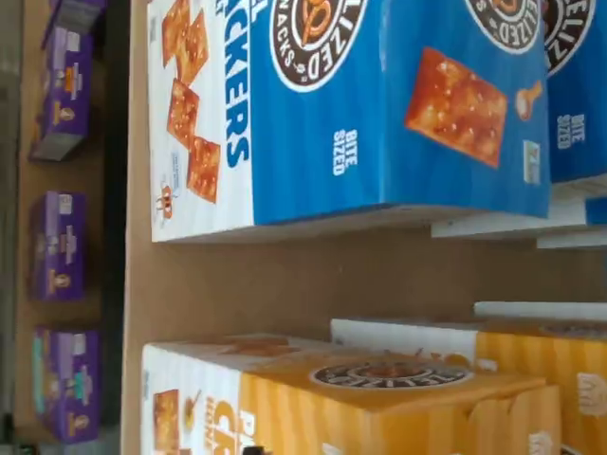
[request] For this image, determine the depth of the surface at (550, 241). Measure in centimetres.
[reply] 49.1
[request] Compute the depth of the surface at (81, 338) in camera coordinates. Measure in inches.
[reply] 29.0
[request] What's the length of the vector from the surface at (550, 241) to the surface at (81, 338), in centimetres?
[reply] 57.0
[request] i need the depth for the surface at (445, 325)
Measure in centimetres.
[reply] 31.6
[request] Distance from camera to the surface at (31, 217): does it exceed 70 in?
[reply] No.
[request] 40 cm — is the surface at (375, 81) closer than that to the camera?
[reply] Yes.
